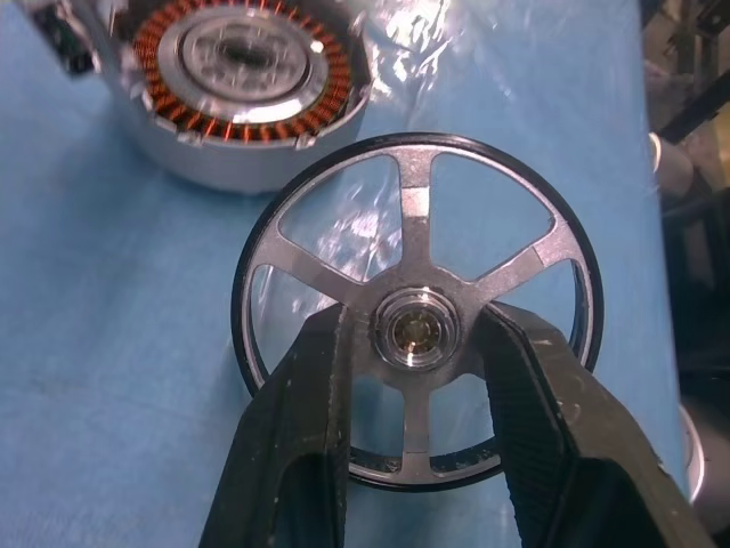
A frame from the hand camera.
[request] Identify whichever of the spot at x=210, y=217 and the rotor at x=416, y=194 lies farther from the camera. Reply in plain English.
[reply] As for the spot at x=210, y=217 and the rotor at x=416, y=194, the farther away is the spot at x=210, y=217.
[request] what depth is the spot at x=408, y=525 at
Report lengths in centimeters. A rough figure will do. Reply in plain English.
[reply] The estimated depth of the spot at x=408, y=525 from the camera is 13 cm.
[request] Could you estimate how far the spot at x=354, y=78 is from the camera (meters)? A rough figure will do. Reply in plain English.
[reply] In this image, the depth of the spot at x=354, y=78 is roughly 0.17 m.
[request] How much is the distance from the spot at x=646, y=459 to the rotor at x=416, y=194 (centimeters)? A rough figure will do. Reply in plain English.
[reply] The distance separating the spot at x=646, y=459 and the rotor at x=416, y=194 is roughly 6 cm.
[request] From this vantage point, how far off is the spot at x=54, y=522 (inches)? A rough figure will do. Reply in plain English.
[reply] Relative to the camera, the spot at x=54, y=522 sits at a depth of 4 in.
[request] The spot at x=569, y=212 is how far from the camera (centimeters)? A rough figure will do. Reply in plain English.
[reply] From the viewpoint of this photo, the spot at x=569, y=212 is 9 cm away.
